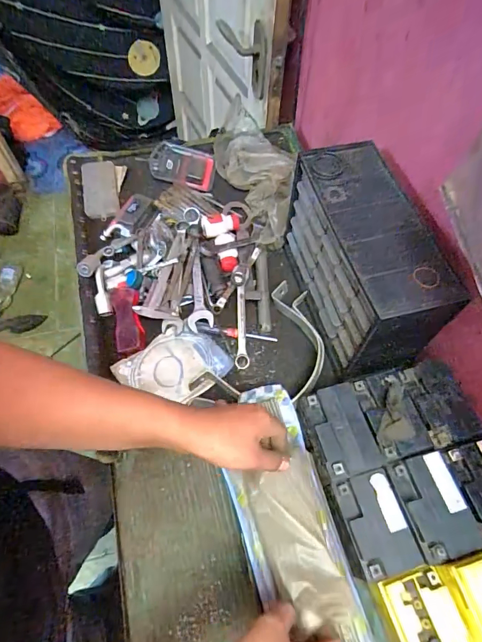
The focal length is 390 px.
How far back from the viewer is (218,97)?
126.2cm

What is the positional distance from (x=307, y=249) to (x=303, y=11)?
1.596 feet

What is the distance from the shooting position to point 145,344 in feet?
2.132

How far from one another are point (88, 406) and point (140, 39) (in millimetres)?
1655

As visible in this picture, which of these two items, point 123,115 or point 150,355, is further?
point 123,115

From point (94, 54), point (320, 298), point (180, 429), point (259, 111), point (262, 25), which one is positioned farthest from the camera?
point (94, 54)

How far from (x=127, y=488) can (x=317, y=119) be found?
0.814m

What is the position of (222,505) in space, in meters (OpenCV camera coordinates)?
(-0.026, 0.257, 0.545)

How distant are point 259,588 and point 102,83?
189.8 centimetres

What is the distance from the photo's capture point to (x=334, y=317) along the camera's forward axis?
0.593 metres

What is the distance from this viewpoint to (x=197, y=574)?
509 mm

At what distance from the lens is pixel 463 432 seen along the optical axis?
496 millimetres

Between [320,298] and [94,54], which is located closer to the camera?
[320,298]

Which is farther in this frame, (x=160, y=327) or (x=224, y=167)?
(x=224, y=167)

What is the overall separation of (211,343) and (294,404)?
7.06 inches

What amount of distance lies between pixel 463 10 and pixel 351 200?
339 millimetres

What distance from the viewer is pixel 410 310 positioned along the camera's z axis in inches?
17.75

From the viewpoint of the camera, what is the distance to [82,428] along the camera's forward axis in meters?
0.358

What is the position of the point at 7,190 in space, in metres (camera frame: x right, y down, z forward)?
(-1.047, -0.584, 1.760)

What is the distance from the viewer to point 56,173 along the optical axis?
69.11 inches

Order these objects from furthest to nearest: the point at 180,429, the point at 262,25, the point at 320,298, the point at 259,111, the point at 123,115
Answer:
the point at 123,115
the point at 259,111
the point at 262,25
the point at 320,298
the point at 180,429

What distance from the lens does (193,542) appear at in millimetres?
529

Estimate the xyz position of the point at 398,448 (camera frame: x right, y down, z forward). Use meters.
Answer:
(0.194, 0.157, 0.484)
